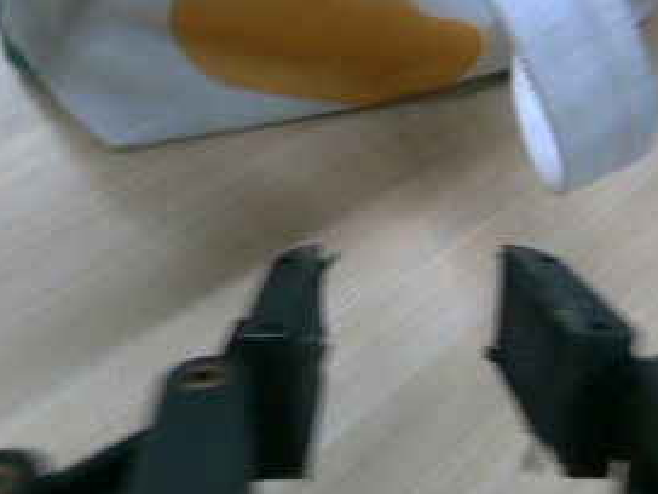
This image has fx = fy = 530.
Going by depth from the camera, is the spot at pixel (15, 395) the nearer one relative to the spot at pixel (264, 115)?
yes
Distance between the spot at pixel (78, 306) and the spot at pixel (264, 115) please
9.4 centimeters or so.
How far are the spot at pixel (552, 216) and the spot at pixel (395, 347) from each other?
Around 8.5 centimeters, point to point.
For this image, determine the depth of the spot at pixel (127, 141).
The camera is 19.5 centimeters from the spot at pixel (127, 141).
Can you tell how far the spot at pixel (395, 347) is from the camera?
Somewhere near 15.7 centimeters.
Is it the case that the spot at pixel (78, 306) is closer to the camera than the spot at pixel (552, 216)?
yes
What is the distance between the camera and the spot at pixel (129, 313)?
Maybe 16.0 centimeters.
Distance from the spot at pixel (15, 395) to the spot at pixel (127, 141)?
Roughly 9.3 centimeters in a straight line.
